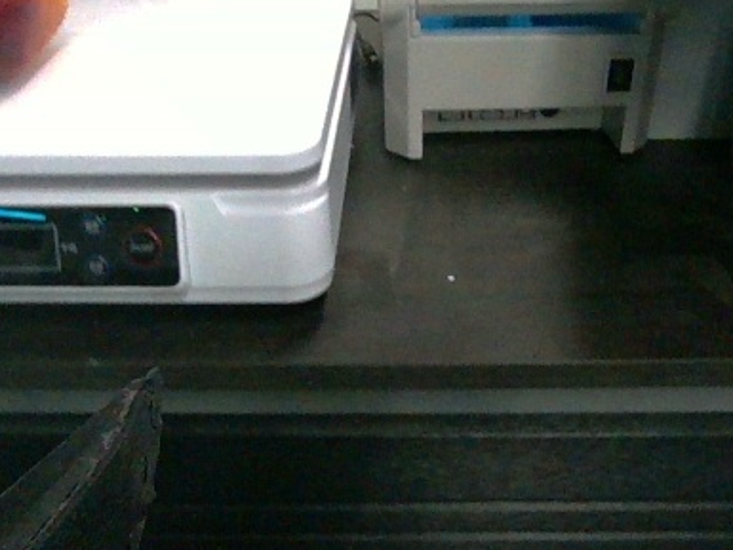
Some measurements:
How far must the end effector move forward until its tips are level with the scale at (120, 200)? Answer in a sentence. The fingertips would draw level with the scale at (120, 200) after a forward move of 7.9 in.
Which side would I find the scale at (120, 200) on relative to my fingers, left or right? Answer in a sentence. The scale at (120, 200) lies to the gripper's left.
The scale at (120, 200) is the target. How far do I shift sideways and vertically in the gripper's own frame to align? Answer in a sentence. In the gripper's frame, pointing the fingers straight at the scale at (120, 200) calls for a shift of 4.9 in left and 3.2 in down.
